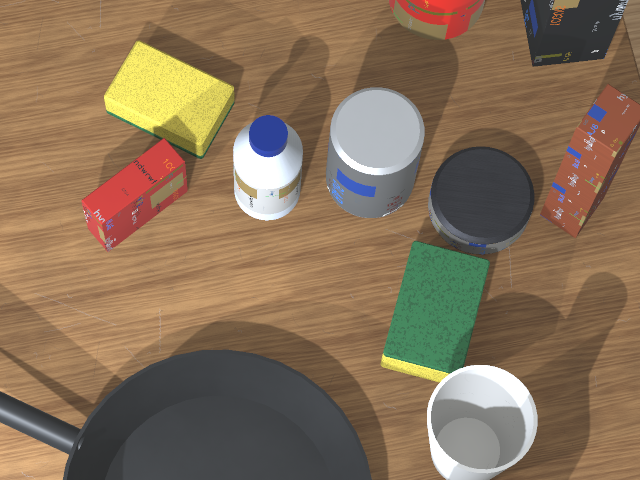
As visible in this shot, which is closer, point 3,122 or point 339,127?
point 339,127

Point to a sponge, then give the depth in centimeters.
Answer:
(435, 312), 156.7 centimeters

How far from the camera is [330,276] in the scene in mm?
1616

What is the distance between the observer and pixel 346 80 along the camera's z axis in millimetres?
1672

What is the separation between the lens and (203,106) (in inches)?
63.93

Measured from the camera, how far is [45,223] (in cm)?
162.3

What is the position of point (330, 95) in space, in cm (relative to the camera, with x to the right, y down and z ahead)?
(0.9, -12.2, 166.8)

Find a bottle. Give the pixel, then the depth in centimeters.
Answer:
(267, 168), 153.7 centimeters

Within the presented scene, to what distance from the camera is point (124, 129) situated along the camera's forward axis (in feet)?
5.42

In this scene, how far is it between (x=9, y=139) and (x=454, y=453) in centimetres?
45.2

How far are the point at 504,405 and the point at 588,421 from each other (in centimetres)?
9.6

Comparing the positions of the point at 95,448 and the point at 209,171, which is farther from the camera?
the point at 209,171

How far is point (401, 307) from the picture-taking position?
156.8cm

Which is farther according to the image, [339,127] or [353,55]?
[353,55]

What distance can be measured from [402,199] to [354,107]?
4.22 inches

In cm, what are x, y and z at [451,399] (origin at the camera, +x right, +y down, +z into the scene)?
(10.2, 12.4, 152.6)

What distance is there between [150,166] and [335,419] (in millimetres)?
248

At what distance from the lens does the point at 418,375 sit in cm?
158.5

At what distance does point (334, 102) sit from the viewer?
166.6 centimetres
